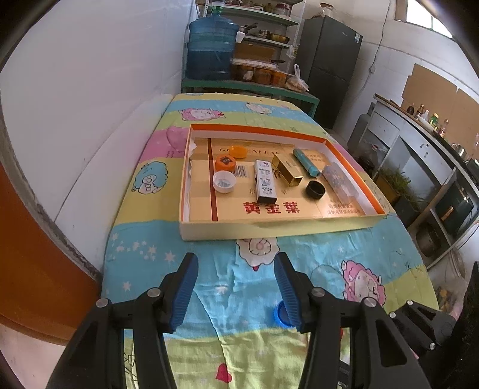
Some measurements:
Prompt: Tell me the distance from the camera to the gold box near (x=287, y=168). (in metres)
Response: Depth: 0.266 m.

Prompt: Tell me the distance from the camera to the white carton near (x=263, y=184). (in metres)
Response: Depth: 0.244 m.

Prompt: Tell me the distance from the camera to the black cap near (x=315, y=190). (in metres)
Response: Depth: 0.271 m.

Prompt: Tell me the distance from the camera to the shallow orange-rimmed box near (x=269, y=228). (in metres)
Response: Depth: 0.191 m.

